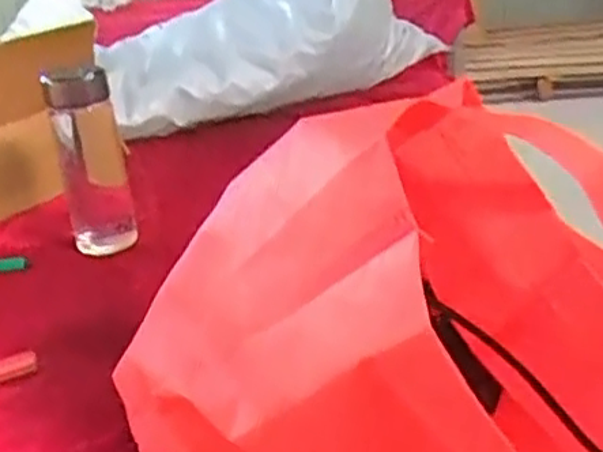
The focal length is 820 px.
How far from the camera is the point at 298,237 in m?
0.412

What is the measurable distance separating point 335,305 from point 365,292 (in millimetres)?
26

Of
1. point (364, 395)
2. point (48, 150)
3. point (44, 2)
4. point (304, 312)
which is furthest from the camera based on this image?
point (44, 2)

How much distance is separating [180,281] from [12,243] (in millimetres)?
550

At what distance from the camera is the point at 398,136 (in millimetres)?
434

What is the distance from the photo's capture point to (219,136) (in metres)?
1.323

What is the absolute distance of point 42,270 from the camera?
909 millimetres

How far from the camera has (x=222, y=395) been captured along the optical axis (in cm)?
46.1

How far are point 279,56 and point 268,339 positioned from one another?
3.209 feet

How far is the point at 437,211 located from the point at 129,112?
37.84 inches

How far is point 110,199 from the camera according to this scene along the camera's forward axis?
36.63 inches

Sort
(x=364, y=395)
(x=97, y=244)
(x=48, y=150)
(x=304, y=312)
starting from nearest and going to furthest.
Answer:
(x=364, y=395) → (x=304, y=312) → (x=97, y=244) → (x=48, y=150)

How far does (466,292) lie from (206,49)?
99.6cm

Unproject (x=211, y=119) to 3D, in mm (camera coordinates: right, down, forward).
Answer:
(-148, -176, 1343)

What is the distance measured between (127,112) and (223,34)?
0.204 m

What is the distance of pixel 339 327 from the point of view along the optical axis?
36.4 cm

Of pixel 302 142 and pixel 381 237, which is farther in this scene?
pixel 302 142

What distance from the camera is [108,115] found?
884mm

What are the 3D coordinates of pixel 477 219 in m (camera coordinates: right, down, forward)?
(0.096, -0.003, 0.447)

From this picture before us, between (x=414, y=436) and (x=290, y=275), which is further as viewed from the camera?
(x=290, y=275)

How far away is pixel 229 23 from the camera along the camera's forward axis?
4.424 feet

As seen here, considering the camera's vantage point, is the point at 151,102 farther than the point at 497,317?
Yes

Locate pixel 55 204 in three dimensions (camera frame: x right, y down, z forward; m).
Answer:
(-0.309, -0.026, 1.023)
